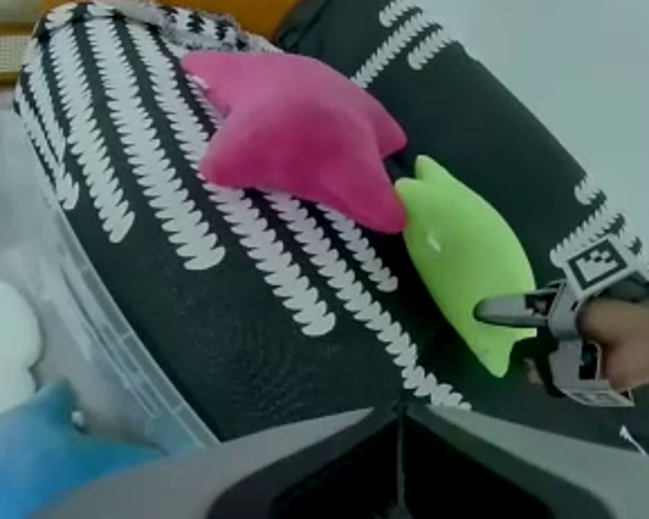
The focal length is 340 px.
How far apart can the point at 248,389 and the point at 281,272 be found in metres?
0.13

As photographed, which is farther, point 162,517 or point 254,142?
point 254,142

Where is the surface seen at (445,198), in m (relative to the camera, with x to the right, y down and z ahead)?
(0.156, -0.080, 0.417)

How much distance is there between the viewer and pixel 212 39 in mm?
615

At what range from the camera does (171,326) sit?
362mm

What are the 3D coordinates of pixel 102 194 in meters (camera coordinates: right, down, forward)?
(-0.268, -0.073, 0.385)

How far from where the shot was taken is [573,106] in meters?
0.55

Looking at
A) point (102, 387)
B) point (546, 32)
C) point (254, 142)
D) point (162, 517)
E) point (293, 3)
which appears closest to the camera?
point (162, 517)

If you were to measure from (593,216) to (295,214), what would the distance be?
599 mm

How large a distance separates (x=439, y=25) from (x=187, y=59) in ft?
1.87

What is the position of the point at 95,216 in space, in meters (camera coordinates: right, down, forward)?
(-0.278, -0.047, 0.388)

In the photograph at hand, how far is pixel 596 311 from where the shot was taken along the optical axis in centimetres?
25.6

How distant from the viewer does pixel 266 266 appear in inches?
15.66

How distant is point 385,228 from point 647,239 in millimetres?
645

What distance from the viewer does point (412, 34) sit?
663 millimetres

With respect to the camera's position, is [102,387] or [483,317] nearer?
[483,317]

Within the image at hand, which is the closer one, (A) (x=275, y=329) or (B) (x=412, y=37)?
(A) (x=275, y=329)

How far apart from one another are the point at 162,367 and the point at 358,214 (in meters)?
0.28

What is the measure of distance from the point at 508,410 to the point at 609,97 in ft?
2.15

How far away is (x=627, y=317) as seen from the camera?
23.1cm

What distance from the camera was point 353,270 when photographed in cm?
45.5

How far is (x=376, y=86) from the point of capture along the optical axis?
2.370 feet

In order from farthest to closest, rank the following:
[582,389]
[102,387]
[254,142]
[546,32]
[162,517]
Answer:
[546,32] → [102,387] → [254,142] → [582,389] → [162,517]
